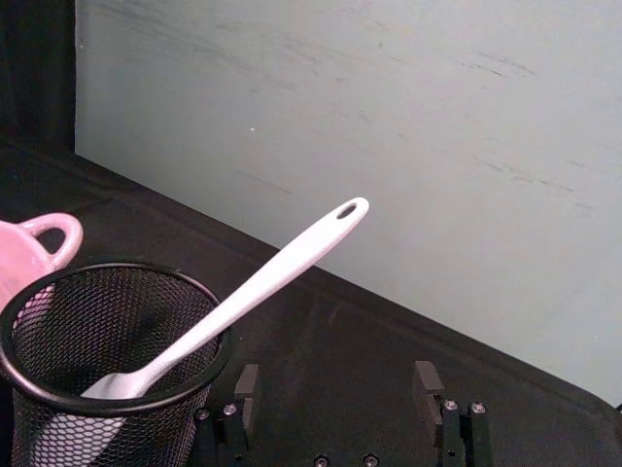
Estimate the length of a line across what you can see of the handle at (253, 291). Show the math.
Physical size ≈ 13.2 cm
Edges: (143, 380), (366, 201)
Size in the image = √((366 − 143)² + (380 − 201)²) = 286 px
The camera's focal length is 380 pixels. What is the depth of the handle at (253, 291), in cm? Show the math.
Depth = focal length × physical size / size in the image = 380 × 13.2 / 286 = 17.5 cm
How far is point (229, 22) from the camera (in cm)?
68.0
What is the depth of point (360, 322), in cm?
37.9
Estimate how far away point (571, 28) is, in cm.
54.1
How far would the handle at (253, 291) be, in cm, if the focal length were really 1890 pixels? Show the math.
Depth = focal length × physical size / size in the image = 1890 × 13.2 / 286 = 87.2 cm
